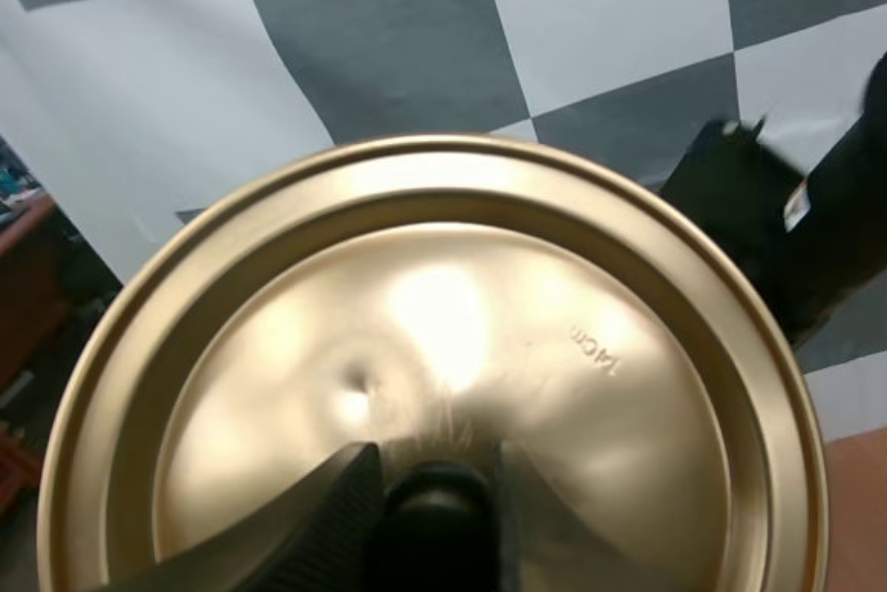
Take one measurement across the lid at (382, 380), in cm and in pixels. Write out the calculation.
True size ≈ 17.1 cm
Opposite edges: (87, 350), (815, 424)
Apparent size = sqrt((815 - 87)^2 + (424 - 350)^2) = 732 px
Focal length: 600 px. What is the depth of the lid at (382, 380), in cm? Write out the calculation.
Distance from the camera = focal length * true size / apparent size = 600 * 17.1 / 732 = 14.0 cm
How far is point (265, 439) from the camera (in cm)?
14.2
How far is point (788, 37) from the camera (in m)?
0.433
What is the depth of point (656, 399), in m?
0.149
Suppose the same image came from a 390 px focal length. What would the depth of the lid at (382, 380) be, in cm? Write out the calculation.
Distance from the camera = focal length * true size / apparent size = 390 * 17.1 / 732 = 9.1 cm
